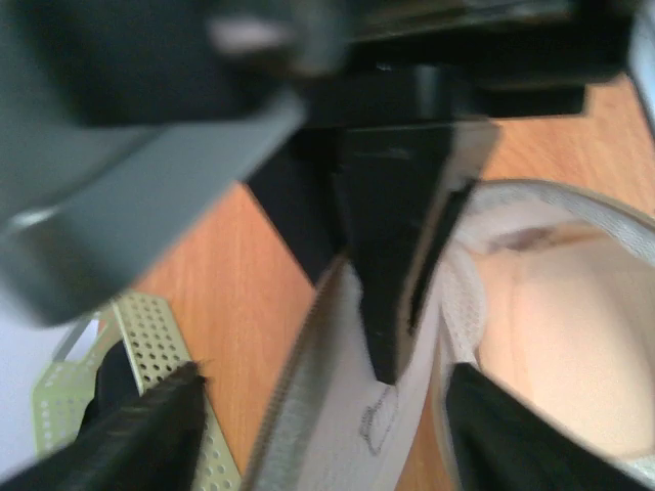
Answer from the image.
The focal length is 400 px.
### Of the surface at (319, 457) and the surface at (88, 405), which sits deeper in the scene?
The surface at (88, 405) is the more distant one.

### Of the surface at (250, 377) and the surface at (245, 226), which sits deeper in the scene?
The surface at (245, 226) is the more distant one.

### Of the surface at (211, 235) and the surface at (324, 415), which sits deeper in the scene?
The surface at (211, 235) is the more distant one.

### How far is the surface at (356, 174) from me, looking through this camera?
Its depth is about 0.081 metres.

### How far does the surface at (319, 457) sit from the surface at (250, 377)?
It comes to 0.336 metres.

### Distance from the surface at (356, 174) to the surface at (211, 235)?
Approximately 0.453 metres.

